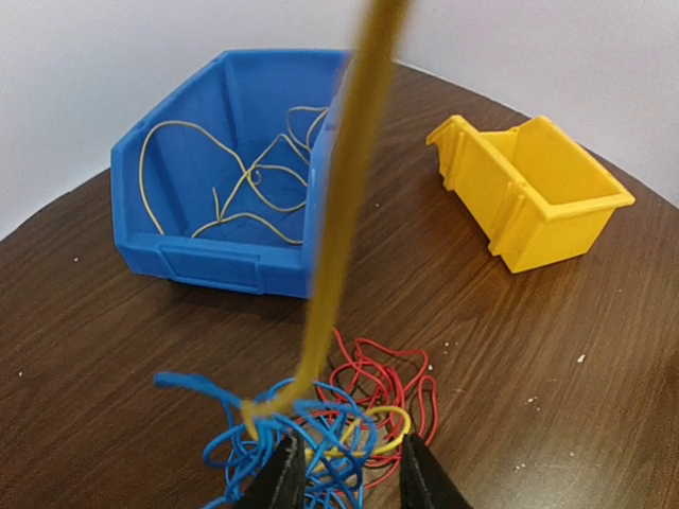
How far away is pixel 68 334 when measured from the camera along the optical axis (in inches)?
8.94

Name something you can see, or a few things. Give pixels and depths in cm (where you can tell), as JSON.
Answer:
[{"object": "blue cable", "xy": [265, 451]}, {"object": "red cable", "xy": [385, 380]}, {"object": "blue bin", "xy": [212, 260], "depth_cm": 21.9}, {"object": "yellow strand", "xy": [338, 224]}, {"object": "yellow bin", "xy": [552, 197]}]

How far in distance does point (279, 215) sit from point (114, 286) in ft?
0.528

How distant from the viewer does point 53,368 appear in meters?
0.207

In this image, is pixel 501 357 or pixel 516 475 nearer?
pixel 516 475

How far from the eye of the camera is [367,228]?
1.014ft

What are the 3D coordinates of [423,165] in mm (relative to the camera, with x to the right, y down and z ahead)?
(82, -109, 375)

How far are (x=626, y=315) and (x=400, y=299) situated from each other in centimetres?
21.3

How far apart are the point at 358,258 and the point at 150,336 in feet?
0.570

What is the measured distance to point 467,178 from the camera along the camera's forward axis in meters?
0.310

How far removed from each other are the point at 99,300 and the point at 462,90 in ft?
1.915

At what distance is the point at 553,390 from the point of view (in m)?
0.214

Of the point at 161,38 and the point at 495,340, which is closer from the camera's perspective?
the point at 495,340

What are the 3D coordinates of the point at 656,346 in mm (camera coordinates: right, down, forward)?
(274, 72, 231)

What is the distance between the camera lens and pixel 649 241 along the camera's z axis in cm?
31.8

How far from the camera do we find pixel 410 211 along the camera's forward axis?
325 millimetres

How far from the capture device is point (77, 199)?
0.334 m

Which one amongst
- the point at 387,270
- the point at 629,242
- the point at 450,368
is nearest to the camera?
the point at 450,368
